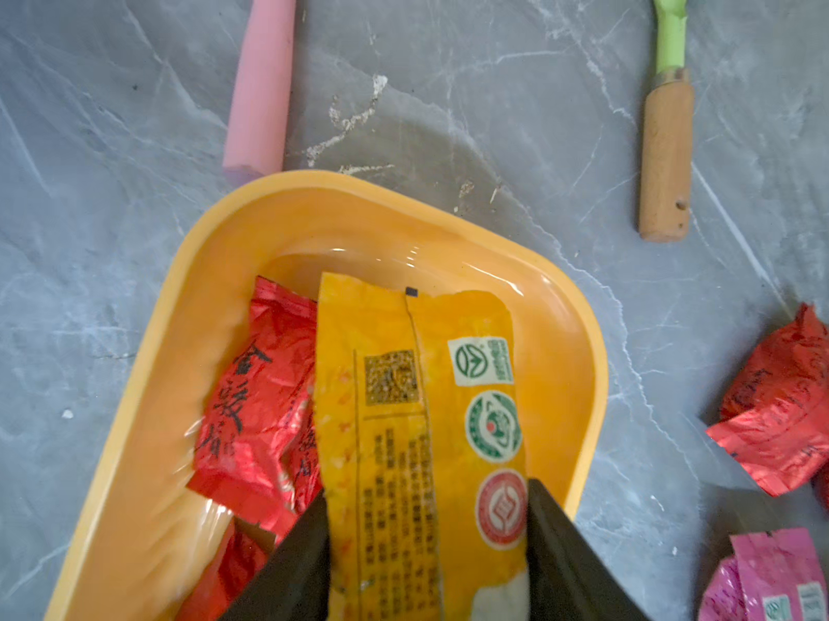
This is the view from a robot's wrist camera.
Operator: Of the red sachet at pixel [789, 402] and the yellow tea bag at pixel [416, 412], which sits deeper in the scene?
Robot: the red sachet
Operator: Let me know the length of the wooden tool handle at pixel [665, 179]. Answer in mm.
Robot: around 92 mm
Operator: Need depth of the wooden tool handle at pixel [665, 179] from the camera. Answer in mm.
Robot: around 189 mm
